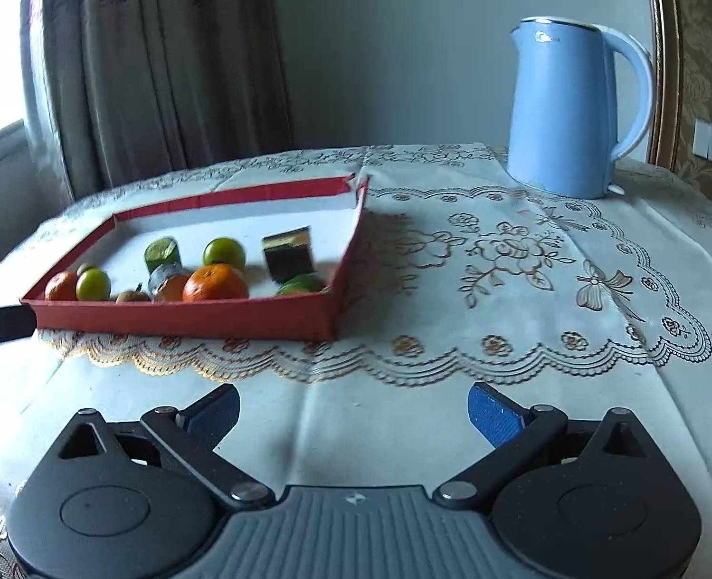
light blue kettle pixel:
<567, 109>
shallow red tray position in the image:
<186, 313>
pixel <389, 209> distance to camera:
35.9 cm
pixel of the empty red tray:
not in this picture
